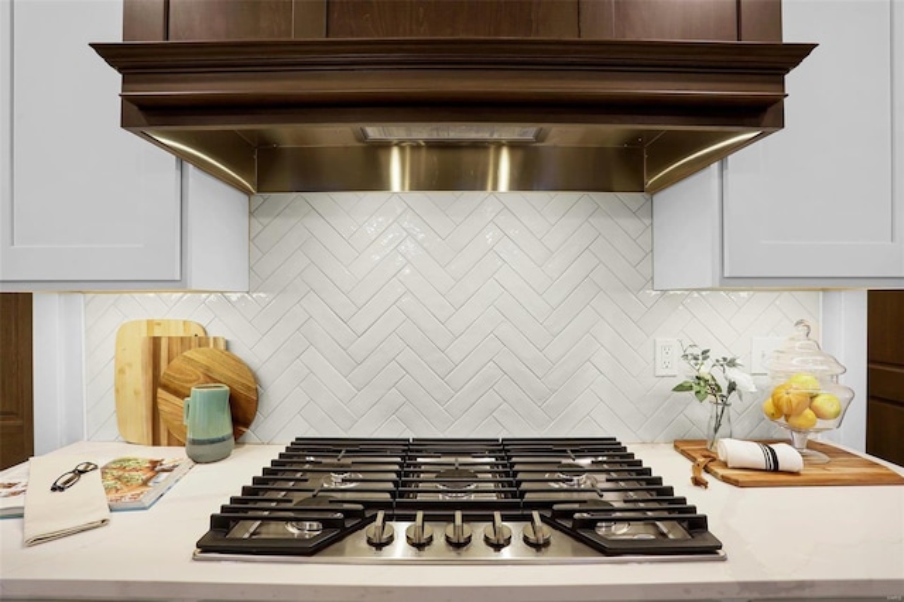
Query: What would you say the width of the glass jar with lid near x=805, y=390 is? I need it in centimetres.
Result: 21.1 cm
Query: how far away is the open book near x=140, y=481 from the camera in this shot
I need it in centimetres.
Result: 142.5 cm
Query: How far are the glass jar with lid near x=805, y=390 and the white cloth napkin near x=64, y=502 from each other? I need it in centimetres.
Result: 169.0 cm
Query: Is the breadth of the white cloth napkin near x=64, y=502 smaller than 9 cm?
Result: no
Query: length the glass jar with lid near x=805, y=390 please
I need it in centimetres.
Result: 35.4 cm
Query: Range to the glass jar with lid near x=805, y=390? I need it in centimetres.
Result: 157.1 cm
